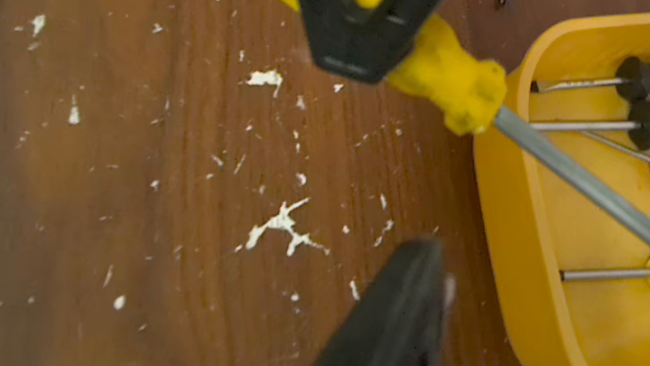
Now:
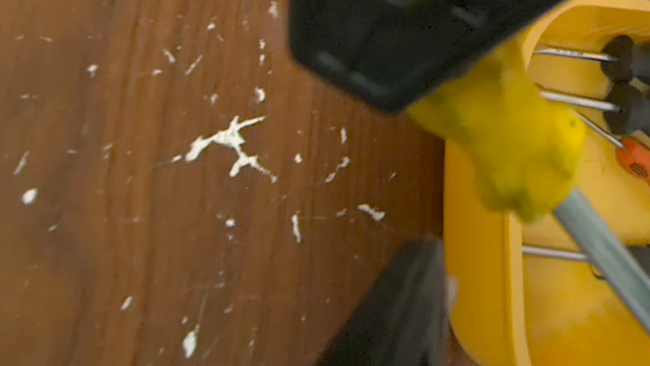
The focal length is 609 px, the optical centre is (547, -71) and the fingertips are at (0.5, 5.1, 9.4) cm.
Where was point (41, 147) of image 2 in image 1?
[123, 259]
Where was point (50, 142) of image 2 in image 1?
[129, 253]
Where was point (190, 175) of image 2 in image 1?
[253, 261]
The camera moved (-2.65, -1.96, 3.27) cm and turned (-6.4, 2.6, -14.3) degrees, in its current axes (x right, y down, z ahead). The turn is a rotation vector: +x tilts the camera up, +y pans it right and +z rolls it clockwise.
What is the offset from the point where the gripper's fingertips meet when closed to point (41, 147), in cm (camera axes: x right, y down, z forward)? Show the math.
Match in image 1: (123, 259)
Lens distortion: small, but non-square pixels can throw off triangulation
Estimated depth ~ 19.5 cm
Right of the camera ~ -16.3 cm
Down from the camera ~ 6.6 cm
From the fingertips = (right, down, depth) - fingertips = (-16.3, 6.6, 19.5) - (0.5, 5.1, 9.4) = (-16.8, 1.5, 10.1) cm
Between the fingers? no
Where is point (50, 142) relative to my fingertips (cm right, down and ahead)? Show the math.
Match in image 1: (129, 253)
Lens distortion: small, but non-square pixels can throw off triangulation
Estimated depth ~ 19.6 cm
Right of the camera ~ -16.2 cm
Down from the camera ~ 6.4 cm
From the fingertips = (right, down, depth) - fingertips = (-16.2, 6.4, 19.6) - (0.5, 5.1, 9.4) = (-16.7, 1.3, 10.2) cm
Between the fingers? no
